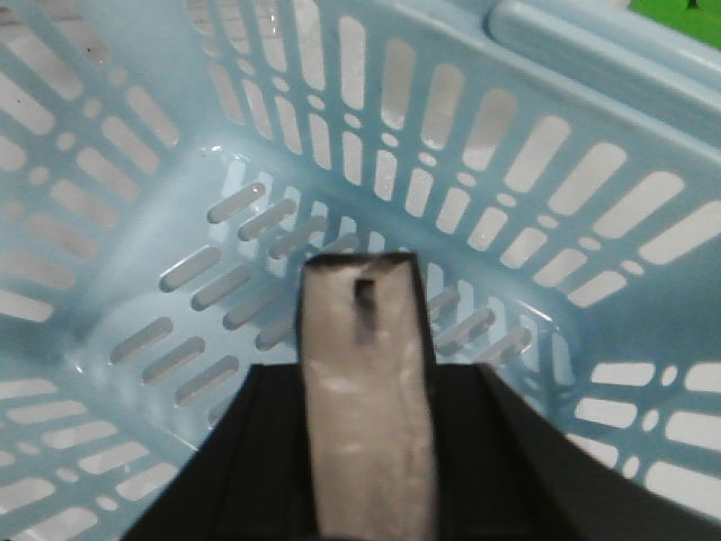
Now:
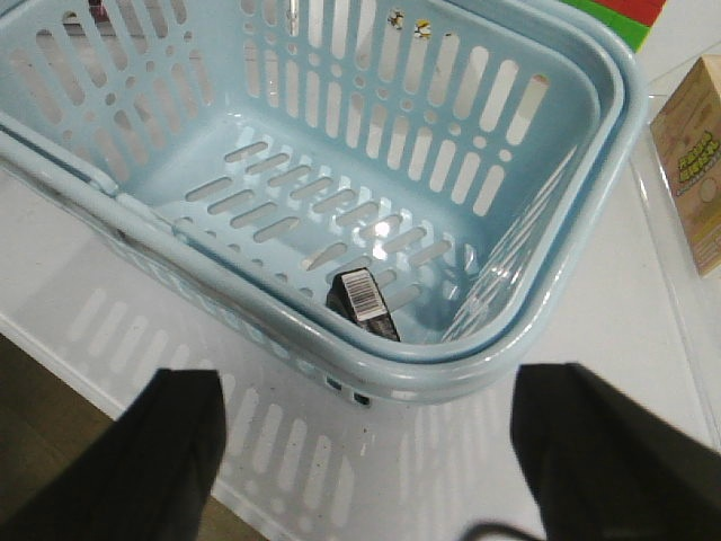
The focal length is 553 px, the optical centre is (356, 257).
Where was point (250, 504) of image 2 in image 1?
out of view
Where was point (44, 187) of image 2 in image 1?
out of view
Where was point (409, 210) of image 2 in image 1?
[469, 282]
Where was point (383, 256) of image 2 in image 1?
hidden
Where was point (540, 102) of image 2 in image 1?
[718, 232]
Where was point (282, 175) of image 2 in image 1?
[288, 237]
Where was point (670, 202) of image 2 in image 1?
out of view
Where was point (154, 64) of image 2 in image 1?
[72, 138]
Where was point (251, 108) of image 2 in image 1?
[237, 134]
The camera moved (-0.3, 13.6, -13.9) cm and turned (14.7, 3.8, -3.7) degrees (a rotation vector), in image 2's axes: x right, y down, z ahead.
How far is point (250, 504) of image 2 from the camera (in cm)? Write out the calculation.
Same point in image 1: out of view, so can't triangulate
Depth ≈ 34.3 cm
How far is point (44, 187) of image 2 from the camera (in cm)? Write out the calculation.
Same point in image 1: out of view, so can't triangulate
Depth ≈ 23.3 cm
